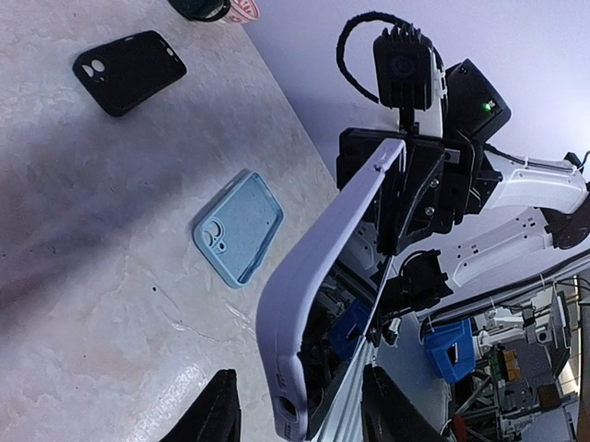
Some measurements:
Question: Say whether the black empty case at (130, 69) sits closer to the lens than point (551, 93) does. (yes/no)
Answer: yes

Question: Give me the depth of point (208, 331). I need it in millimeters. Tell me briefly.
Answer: In this image, the depth of point (208, 331) is roughly 263 mm.

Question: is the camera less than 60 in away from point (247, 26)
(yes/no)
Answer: yes

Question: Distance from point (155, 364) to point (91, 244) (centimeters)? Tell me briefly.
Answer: The distance from point (91, 244) to point (155, 364) is 9.8 cm.

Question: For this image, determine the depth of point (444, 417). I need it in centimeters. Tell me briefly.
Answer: From where the picture was taken, point (444, 417) is about 73.1 cm away.

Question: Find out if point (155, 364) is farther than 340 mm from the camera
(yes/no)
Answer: no

